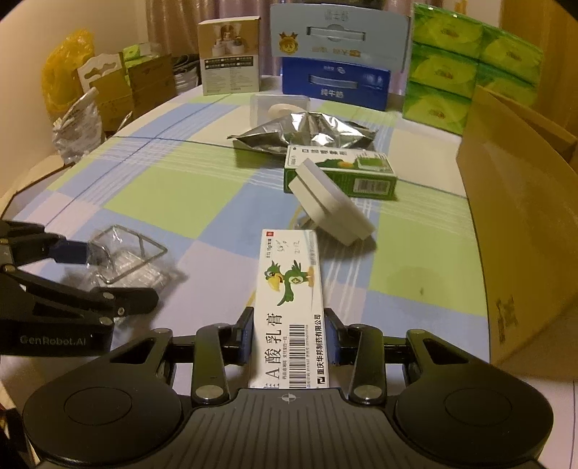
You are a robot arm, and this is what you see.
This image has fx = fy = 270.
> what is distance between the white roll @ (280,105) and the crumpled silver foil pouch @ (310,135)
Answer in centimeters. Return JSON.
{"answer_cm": 7.6}
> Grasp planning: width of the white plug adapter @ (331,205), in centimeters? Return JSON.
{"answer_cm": 2.9}
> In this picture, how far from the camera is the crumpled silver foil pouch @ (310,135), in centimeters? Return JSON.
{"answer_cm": 31.7}
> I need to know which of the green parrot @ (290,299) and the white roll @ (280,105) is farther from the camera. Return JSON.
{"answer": "white roll"}
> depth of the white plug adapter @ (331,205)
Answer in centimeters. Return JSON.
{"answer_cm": 18.0}
